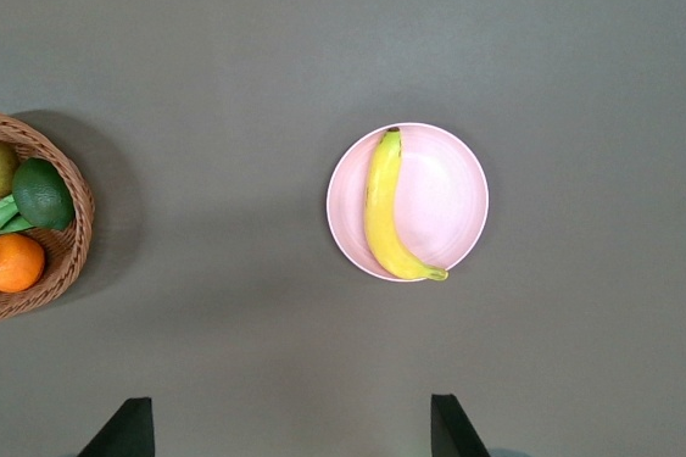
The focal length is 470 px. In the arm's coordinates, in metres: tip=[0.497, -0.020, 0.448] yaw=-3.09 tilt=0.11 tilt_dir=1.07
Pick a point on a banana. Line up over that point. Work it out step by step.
Banana: at (386, 245)
Going straight down, the gripper lands at: (331, 206)
Offset right in the image: about 0.067 m
Offset up in the image: about -0.046 m
Image right, in the arm's axes = (cos(yaw), sin(yaw)) = (cos(-3.09), sin(-3.09)) = (-0.999, -0.052)
Image up, in the arm's axes = (-sin(yaw), cos(yaw)) = (0.052, -0.999)
Move = offset right * image right + offset up * image up = 0.067 * (-0.999, -0.052) + (-0.046) * (0.052, -0.999) = (-0.069, 0.042) m
Target = tip + move = (0.497, -0.020) + (-0.069, 0.042) = (0.428, 0.022) m
Distance to move = sqrt((-0.069)^2 + 0.042^2) = 0.081 m
Already lined up (within 0.02 m)? 0.081 >= 0.02, so no
